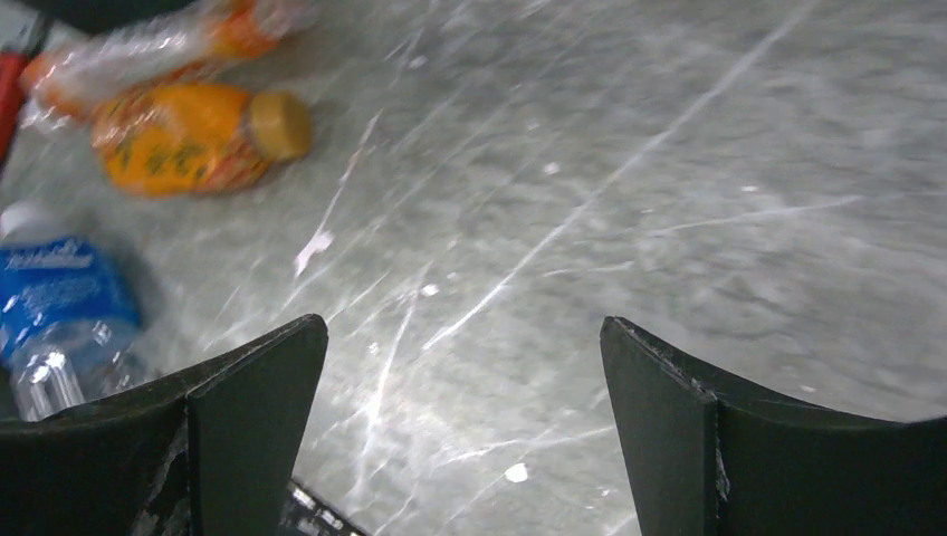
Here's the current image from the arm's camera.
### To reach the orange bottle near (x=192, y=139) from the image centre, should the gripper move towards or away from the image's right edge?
away from

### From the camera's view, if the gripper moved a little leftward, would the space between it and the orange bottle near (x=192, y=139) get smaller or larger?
smaller

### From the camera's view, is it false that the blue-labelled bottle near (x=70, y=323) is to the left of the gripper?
no

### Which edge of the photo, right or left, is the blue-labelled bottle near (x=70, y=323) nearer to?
left

